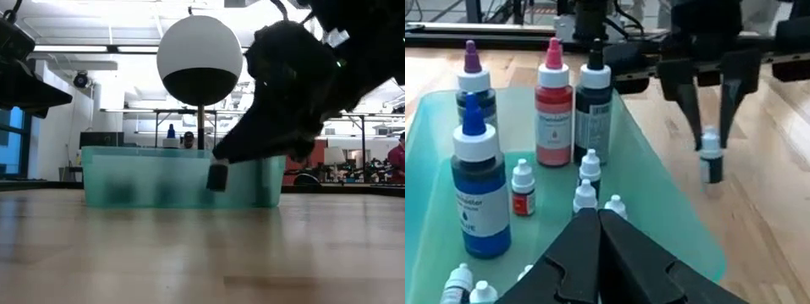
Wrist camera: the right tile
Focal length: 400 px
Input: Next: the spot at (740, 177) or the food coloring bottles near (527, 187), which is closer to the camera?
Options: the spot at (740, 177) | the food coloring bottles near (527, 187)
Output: the food coloring bottles near (527, 187)
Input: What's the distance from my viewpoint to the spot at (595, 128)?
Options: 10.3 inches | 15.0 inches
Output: 15.0 inches
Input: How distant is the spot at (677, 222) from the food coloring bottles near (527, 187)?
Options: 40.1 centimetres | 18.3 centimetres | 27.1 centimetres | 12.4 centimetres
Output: 12.4 centimetres
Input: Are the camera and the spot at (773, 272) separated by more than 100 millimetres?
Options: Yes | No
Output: Yes
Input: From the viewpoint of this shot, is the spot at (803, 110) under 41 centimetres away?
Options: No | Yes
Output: No
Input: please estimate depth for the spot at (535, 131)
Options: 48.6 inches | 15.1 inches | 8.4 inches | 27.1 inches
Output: 15.1 inches
